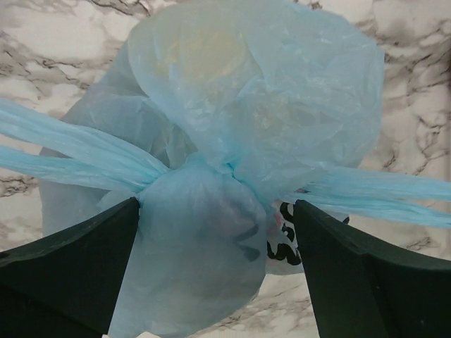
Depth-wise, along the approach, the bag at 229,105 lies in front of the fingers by 3.1cm.
